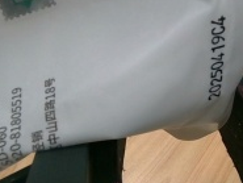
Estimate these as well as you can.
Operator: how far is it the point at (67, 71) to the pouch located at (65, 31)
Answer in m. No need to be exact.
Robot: approx. 0.01 meters
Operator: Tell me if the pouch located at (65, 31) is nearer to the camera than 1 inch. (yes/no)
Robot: no
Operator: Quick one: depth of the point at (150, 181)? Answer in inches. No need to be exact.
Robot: approx. 9 inches
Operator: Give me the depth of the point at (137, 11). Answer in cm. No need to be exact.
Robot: approx. 6 centimeters
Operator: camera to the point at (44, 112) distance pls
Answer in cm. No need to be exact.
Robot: approx. 7 centimeters
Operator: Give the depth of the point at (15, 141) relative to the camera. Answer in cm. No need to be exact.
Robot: approx. 7 centimeters
